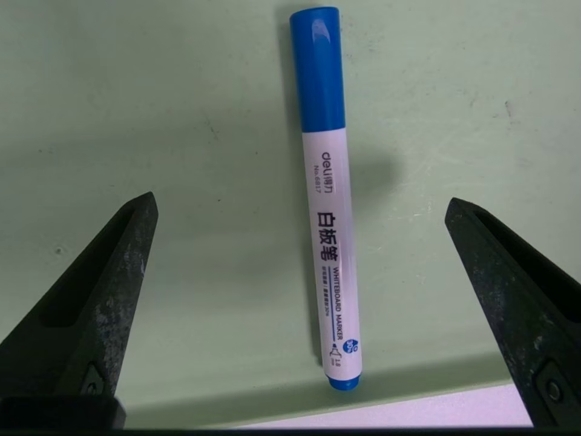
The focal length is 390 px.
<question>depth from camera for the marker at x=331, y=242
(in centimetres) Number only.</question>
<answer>14.3</answer>
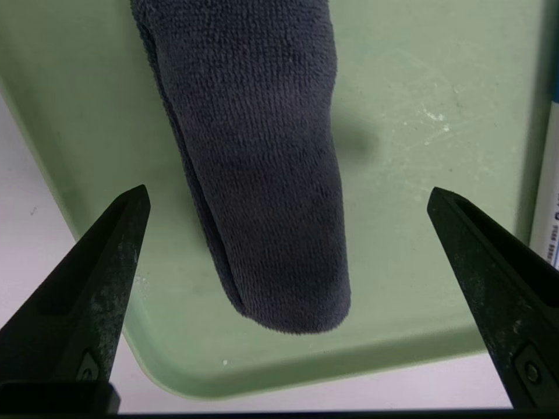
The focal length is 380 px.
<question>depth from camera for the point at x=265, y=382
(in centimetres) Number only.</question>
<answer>19.8</answer>
